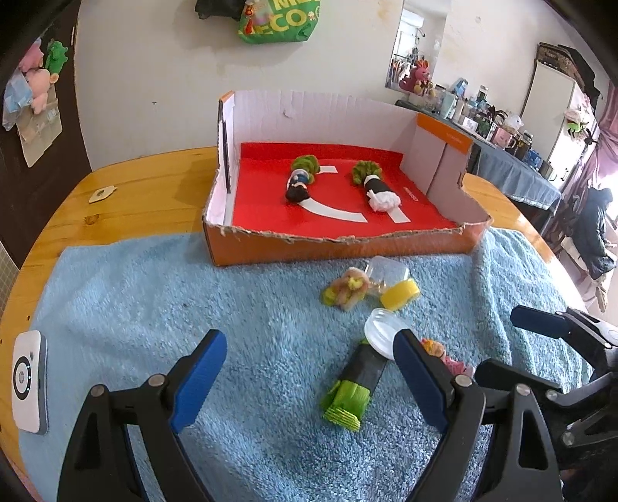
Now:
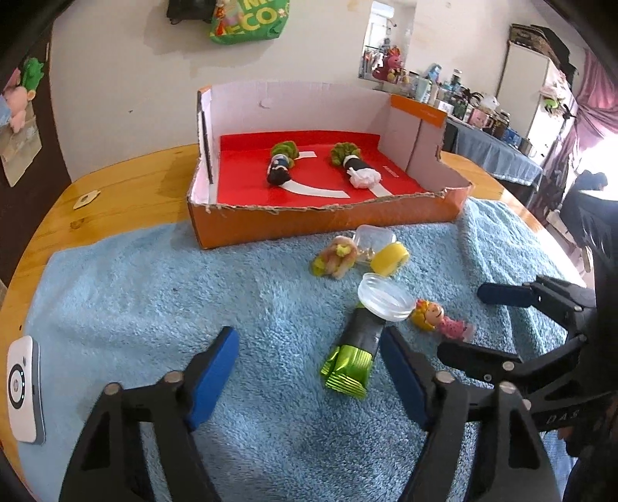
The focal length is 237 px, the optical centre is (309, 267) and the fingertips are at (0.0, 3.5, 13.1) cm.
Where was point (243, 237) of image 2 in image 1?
[256, 258]
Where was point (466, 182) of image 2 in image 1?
[485, 215]
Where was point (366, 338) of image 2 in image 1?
[367, 375]
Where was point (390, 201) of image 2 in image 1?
[407, 236]
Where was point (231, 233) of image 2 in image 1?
[245, 254]
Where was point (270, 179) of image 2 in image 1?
[289, 195]
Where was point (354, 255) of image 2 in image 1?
[365, 288]
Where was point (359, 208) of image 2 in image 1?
[375, 241]
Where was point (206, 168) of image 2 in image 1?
[224, 180]
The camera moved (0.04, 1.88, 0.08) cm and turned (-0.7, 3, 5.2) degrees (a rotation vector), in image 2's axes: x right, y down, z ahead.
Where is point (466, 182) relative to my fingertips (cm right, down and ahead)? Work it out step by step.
Same point in image 1: (485, 215)
Lens distortion: too large to triangulate
Estimated depth ~ 21.0 cm
Right of the camera ~ 17.5 cm
Down from the camera ~ -9.5 cm
From the fingertips = (right, down, depth) - fingertips = (17.5, -9.5, 21.0) - (0.0, 3.5, 13.1) = (17.5, -13.0, 7.9) cm
Between the fingers? no
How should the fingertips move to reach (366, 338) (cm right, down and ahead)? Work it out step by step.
Same point in image 1: (367, 375)
Lens distortion: too large to triangulate
Estimated depth ~ 12.9 cm
Right of the camera ~ 3.3 cm
Down from the camera ~ 4.1 cm
From the fingertips = (right, down, depth) - fingertips = (3.3, 4.1, 12.9) - (0.0, 3.5, 13.1) = (3.3, 0.6, -0.2) cm
Between the fingers? maybe
